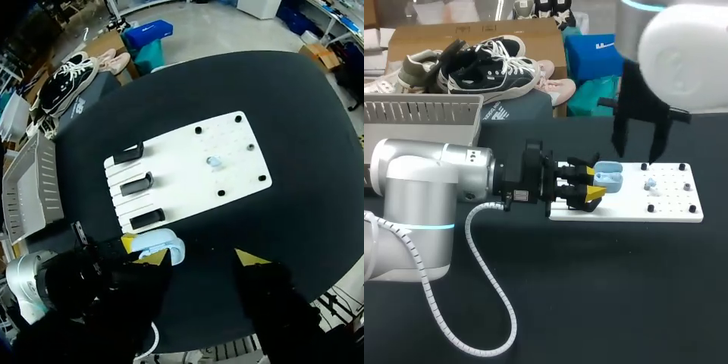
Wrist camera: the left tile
width of the whole white board at (x=192, y=174)? Tell me briefly.
=> Side to side, the width of the whole white board at (x=192, y=174) is about 6.3 in.
Find the depth of the whole white board at (x=192, y=174). Tell me briefly.
=> From the viewpoint of this photo, the whole white board at (x=192, y=174) is 11.0 in away.
